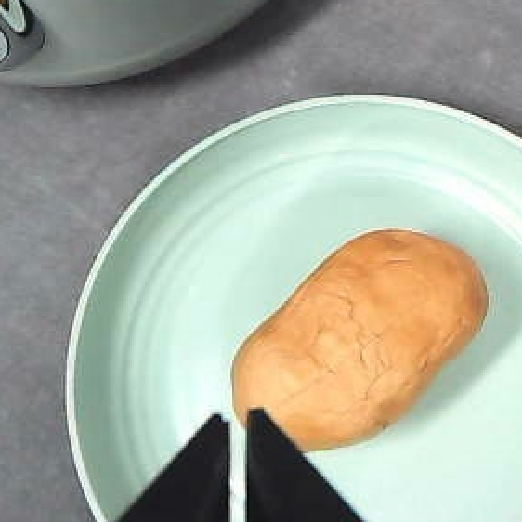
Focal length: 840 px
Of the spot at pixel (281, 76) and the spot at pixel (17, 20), the spot at pixel (17, 20) is higher.
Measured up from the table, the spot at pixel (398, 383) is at 5.2 centimetres.
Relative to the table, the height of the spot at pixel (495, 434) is 0.0 centimetres.
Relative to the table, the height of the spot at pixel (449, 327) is 4.8 centimetres.
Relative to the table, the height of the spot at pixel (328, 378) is 5.6 centimetres.
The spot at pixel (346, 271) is 5.6 centimetres above the table.
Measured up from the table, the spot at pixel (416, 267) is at 5.4 centimetres.
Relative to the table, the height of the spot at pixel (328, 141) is 1.5 centimetres.
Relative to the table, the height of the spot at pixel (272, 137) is 2.0 centimetres.
